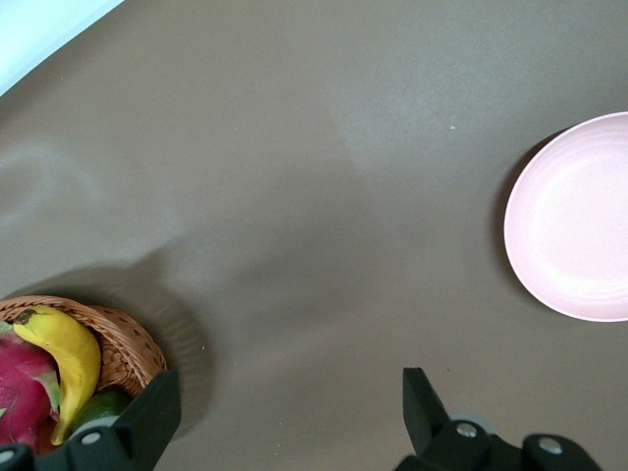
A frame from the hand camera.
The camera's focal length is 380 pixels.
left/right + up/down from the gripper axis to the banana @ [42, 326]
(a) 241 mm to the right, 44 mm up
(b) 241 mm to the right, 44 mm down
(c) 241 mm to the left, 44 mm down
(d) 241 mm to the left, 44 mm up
c
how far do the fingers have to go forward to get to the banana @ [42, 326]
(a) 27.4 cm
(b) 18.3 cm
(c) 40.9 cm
b
